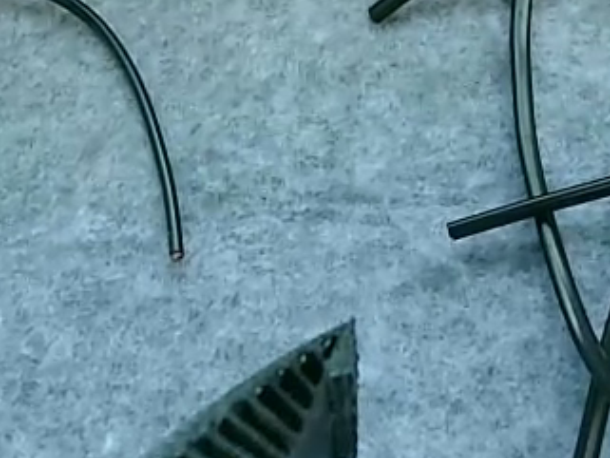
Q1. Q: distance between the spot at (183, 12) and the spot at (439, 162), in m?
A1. Around 0.084 m

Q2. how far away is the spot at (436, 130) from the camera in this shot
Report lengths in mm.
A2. Around 212 mm

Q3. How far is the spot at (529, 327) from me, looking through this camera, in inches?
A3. Around 7.5 in

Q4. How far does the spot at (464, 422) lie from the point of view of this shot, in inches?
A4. Around 7.4 in

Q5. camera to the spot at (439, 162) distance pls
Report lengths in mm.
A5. Around 209 mm

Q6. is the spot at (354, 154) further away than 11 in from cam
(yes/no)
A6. No

